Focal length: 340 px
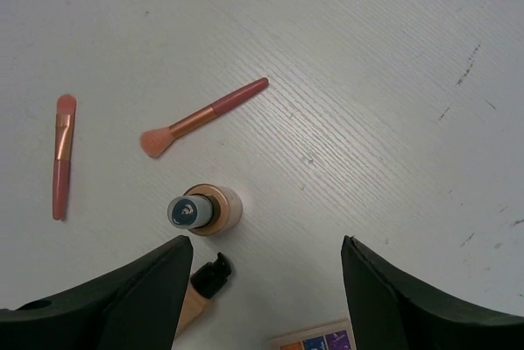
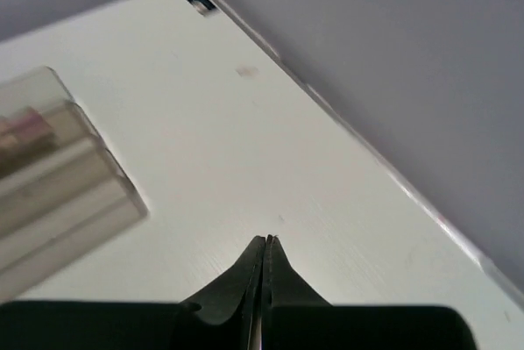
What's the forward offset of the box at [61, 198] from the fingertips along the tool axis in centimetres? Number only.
20.0

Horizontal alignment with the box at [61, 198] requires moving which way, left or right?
left

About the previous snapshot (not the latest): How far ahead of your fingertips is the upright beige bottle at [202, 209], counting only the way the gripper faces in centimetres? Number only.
4.3

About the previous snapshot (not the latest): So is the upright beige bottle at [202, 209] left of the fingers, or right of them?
left

